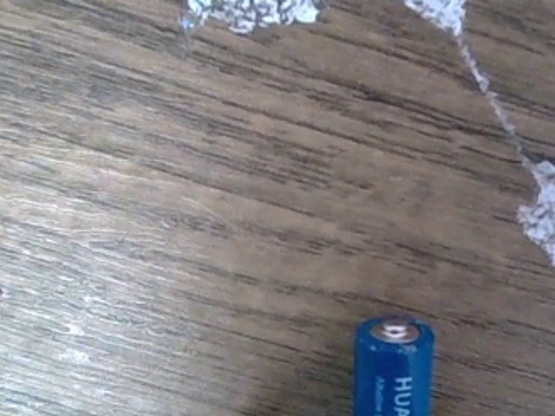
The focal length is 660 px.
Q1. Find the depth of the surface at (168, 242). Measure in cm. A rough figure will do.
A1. 9 centimetres.

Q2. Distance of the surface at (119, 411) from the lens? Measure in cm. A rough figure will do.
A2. 10 centimetres.

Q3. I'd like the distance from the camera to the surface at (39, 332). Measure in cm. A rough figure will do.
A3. 9 centimetres.

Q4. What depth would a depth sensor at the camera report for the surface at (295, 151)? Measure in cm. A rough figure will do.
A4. 8 centimetres.

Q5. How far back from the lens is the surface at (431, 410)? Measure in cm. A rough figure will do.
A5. 9 centimetres.

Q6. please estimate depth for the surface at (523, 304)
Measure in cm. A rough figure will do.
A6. 9 centimetres.

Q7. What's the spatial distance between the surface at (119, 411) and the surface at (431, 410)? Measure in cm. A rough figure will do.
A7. 5 centimetres.

